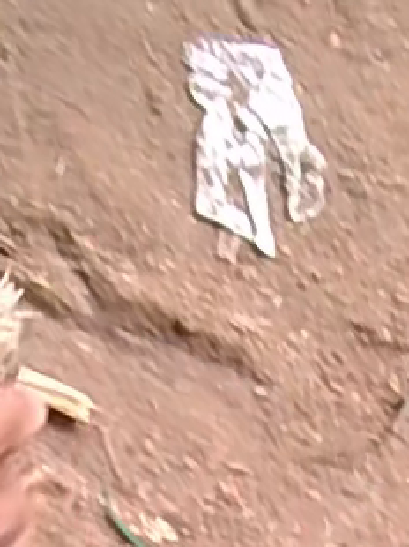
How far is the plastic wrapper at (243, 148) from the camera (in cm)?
53.7
